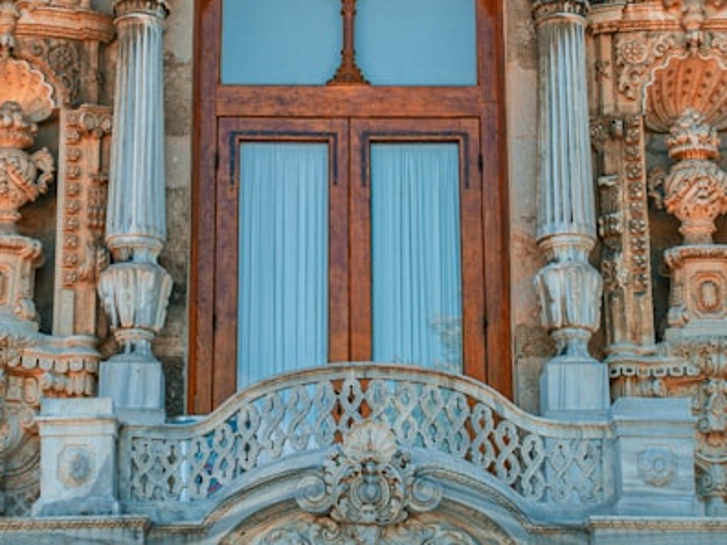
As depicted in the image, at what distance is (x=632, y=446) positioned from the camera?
12146mm

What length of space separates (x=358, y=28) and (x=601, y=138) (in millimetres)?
2292

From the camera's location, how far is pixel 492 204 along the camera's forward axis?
15.3m

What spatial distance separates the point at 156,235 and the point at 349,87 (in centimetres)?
229

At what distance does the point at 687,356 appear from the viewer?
14414 mm

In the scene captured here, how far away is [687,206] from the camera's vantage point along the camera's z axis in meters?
14.7

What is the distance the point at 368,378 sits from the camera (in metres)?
12.5

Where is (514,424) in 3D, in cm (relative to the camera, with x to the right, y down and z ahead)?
(99, 100, 1250)

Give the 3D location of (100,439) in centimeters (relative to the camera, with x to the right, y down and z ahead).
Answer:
(-169, 107, 1219)

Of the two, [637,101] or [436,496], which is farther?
[637,101]

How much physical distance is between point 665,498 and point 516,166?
3858 millimetres

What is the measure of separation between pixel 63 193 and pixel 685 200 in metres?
4.85

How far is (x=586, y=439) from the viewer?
40.7 ft

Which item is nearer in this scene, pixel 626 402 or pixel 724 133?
pixel 626 402

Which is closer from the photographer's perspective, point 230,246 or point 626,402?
point 626,402

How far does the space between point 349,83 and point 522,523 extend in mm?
4918

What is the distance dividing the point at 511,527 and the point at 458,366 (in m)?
3.17

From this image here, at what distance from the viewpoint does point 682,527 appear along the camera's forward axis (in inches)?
463

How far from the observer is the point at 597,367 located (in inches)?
554

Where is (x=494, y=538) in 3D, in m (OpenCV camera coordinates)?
(0.83, 1.67, 12.00)

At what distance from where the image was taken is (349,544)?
12.0 m
